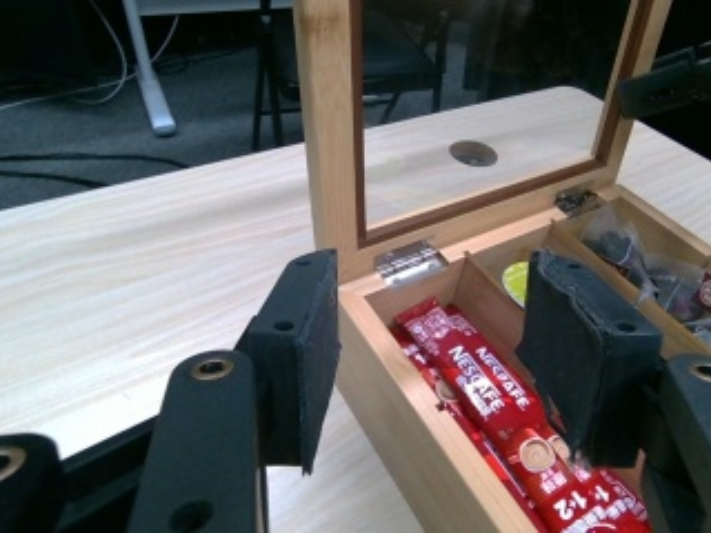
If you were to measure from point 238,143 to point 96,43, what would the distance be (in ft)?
2.283

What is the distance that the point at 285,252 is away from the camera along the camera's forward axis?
0.366m

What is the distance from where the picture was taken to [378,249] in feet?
0.821

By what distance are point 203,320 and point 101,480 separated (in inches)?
10.23

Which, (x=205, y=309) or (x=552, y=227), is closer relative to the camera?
(x=552, y=227)

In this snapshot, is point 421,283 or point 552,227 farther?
point 552,227

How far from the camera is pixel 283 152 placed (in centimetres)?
46.3

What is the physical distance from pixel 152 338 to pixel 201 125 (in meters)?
1.542

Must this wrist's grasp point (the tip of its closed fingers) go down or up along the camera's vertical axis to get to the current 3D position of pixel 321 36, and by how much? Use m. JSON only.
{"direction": "up", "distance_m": 0.090}

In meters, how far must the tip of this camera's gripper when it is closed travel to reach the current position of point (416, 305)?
0.157

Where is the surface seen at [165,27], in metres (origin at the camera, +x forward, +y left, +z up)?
(1.889, 0.719, 0.911)

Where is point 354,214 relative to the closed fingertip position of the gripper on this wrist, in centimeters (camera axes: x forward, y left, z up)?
(12.1, 1.9, 3.3)

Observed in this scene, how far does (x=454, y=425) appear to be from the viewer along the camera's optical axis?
0.192m

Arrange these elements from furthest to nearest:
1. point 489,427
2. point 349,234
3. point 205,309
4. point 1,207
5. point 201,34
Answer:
point 201,34, point 1,207, point 205,309, point 349,234, point 489,427

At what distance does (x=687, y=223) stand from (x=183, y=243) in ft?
1.437

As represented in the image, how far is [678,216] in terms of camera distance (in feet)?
1.406

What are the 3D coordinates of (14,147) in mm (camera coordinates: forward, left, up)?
(1538, 1029, 360)

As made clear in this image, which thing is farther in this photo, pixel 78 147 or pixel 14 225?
pixel 78 147

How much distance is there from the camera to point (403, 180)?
0.819ft

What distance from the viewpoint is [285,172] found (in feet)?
1.442

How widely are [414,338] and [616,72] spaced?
19.9cm

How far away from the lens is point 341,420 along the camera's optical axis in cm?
27.2

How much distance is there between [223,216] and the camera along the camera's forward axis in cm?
39.1

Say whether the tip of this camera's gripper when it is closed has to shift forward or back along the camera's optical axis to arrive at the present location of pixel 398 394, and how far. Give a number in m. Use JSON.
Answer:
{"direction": "forward", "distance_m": 0.095}

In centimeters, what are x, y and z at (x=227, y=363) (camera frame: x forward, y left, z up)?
(7.2, 1.8, -1.4)

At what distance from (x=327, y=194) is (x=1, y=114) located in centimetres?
189.8

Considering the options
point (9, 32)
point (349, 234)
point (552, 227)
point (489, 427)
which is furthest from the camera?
point (9, 32)
